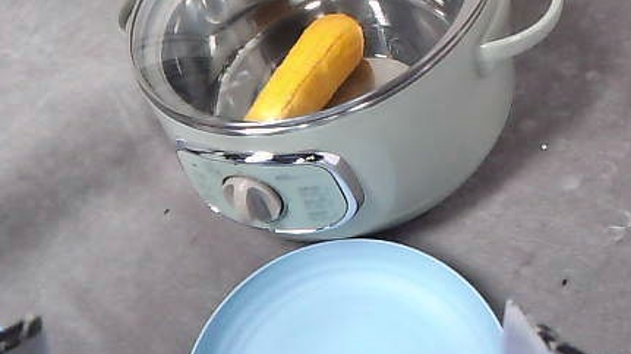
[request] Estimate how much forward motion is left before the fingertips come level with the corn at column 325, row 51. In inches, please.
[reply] roughly 13.7 in
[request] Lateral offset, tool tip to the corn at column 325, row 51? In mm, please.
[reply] right 32 mm
